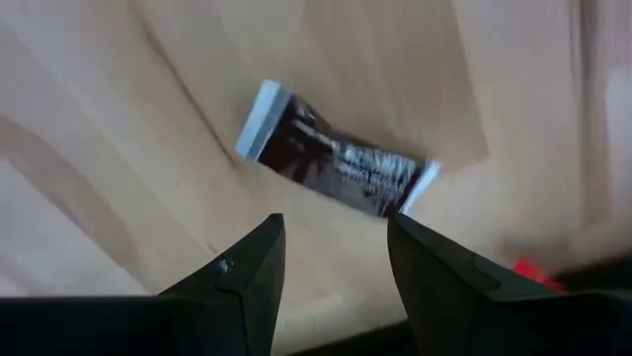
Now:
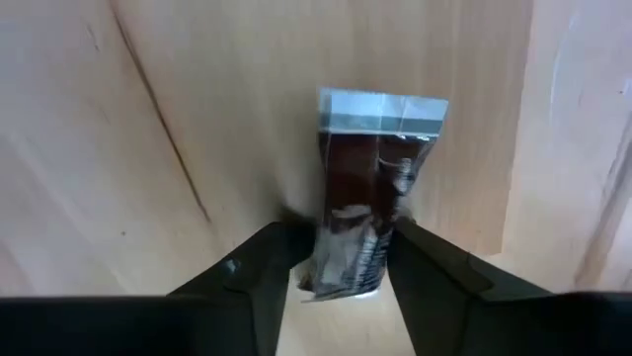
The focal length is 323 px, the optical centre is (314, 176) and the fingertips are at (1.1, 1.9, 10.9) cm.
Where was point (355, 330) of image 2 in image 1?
[378, 246]
